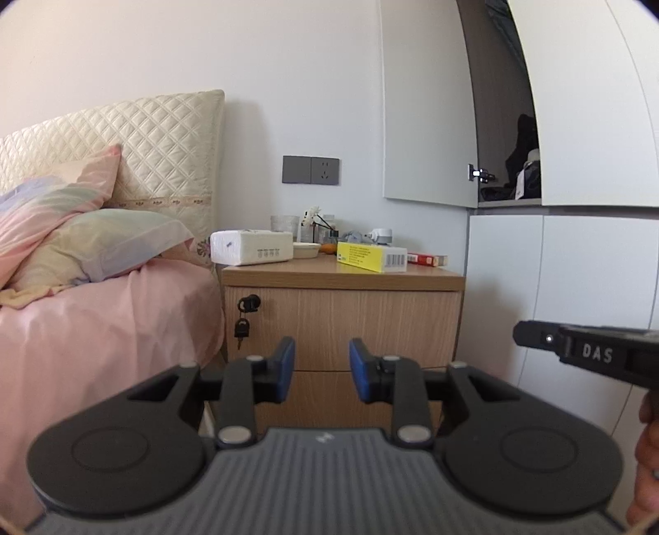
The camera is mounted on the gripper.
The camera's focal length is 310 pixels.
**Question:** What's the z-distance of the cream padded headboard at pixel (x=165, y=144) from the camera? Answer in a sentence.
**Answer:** The camera sees the cream padded headboard at pixel (x=165, y=144) at a depth of 688 millimetres.

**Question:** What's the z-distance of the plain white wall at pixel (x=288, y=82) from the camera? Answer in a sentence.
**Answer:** The camera sees the plain white wall at pixel (x=288, y=82) at a depth of 836 millimetres.

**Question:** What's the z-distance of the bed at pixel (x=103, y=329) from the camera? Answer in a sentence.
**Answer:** The camera sees the bed at pixel (x=103, y=329) at a depth of 258 millimetres.

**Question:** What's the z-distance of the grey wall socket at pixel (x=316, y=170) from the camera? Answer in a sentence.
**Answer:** The camera sees the grey wall socket at pixel (x=316, y=170) at a depth of 898 millimetres.

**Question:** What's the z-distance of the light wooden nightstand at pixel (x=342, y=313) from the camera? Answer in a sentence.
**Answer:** The camera sees the light wooden nightstand at pixel (x=342, y=313) at a depth of 489 millimetres.

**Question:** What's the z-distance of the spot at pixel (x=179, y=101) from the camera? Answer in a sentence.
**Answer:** The camera sees the spot at pixel (x=179, y=101) at a depth of 694 millimetres.

